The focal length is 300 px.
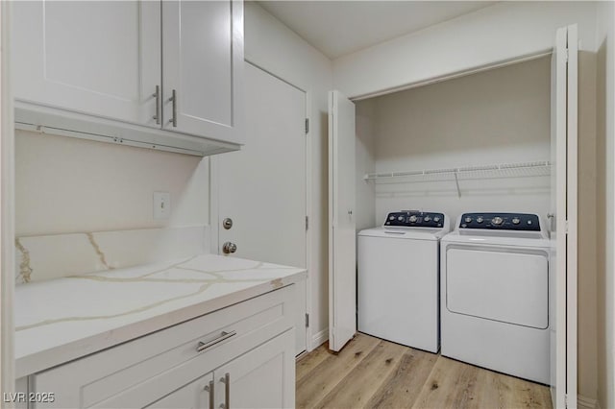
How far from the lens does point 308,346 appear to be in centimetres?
231

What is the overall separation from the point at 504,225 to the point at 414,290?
2.73 ft

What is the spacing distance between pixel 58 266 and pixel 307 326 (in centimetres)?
167

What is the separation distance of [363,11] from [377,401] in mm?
2415

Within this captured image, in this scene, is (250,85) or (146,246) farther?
(250,85)

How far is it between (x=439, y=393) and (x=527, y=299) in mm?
831

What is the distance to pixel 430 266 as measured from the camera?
2.32 metres

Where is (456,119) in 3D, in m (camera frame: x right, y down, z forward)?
(1.38, -0.79, 2.81)

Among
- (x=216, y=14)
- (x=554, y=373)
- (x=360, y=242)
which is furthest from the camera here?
(x=360, y=242)

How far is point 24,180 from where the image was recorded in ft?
3.36

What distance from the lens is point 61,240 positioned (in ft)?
3.59

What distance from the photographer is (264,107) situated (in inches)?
77.4

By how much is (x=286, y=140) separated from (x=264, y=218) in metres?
0.59

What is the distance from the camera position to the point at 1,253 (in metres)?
0.35

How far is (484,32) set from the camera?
1.94m

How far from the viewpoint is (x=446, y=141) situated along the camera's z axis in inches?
112

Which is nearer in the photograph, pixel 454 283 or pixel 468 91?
pixel 454 283

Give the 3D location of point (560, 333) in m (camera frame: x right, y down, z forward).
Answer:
(1.22, 0.62, 1.47)

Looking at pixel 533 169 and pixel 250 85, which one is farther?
pixel 533 169

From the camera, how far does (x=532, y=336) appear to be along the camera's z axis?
196 centimetres

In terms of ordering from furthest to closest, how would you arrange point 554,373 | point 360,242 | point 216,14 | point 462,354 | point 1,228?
point 360,242 → point 462,354 → point 554,373 → point 216,14 → point 1,228

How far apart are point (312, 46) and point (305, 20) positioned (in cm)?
33

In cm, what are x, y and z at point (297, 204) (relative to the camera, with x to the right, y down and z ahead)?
(-7, 0, 224)
